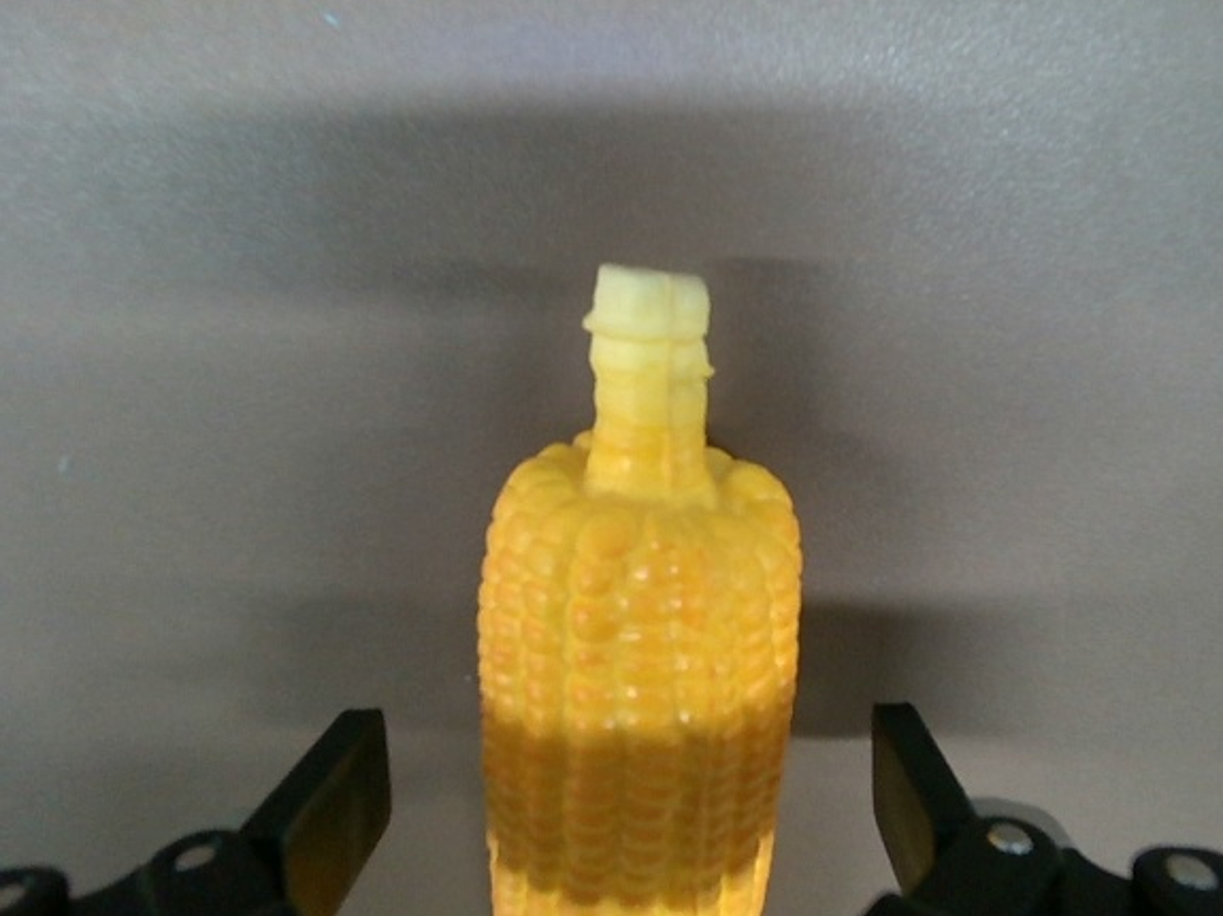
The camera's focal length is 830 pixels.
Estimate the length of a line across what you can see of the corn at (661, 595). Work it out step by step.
Physical span: about 4.9 cm
Endpoints: (478, 595), (800, 595)
Span in pixels = 800 - 478 = 322 px
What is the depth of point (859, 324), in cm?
14.3
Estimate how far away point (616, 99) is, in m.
0.13
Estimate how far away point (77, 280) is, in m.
0.15
